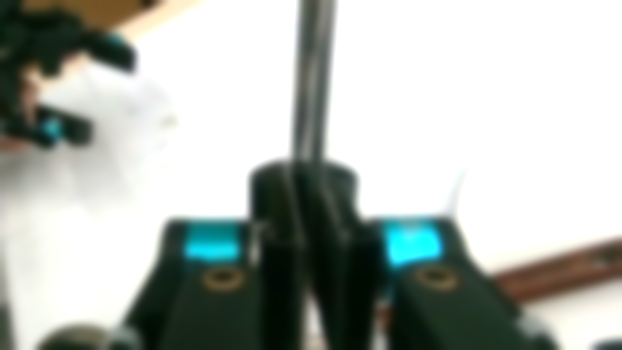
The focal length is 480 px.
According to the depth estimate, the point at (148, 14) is 609 mm from the camera.
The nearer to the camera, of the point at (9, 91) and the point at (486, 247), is the point at (486, 247).
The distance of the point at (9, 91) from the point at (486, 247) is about 318 mm.
